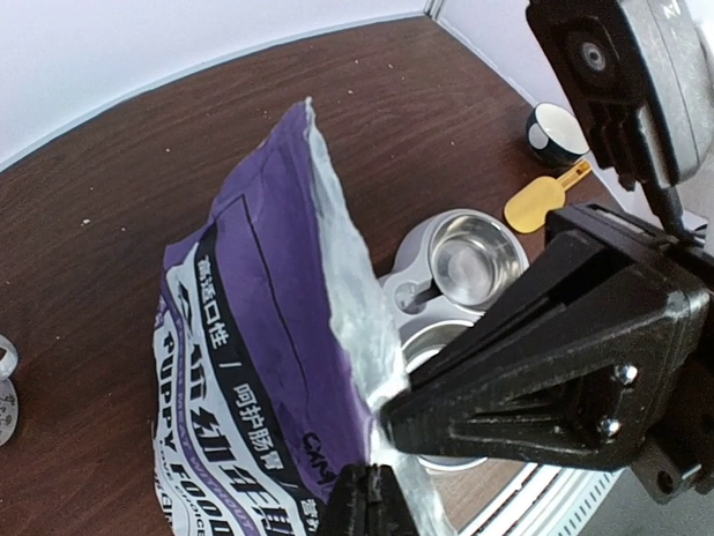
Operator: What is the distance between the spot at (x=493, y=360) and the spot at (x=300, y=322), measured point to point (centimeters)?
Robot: Just about 5.5 cm.
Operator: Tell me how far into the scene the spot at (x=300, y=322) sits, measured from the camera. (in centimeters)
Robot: Approximately 11.2 cm.
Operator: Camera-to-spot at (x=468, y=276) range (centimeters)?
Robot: Approximately 44.1 cm.
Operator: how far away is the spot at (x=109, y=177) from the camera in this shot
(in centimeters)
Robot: Maybe 41.9 cm.
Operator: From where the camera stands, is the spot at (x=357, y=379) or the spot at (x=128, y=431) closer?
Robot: The spot at (x=357, y=379) is the nearer one.
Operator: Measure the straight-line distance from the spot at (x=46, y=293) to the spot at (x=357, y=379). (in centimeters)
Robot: Best guess: 43.2 cm.
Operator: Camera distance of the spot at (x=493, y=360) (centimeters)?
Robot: It's 8.9 cm away.
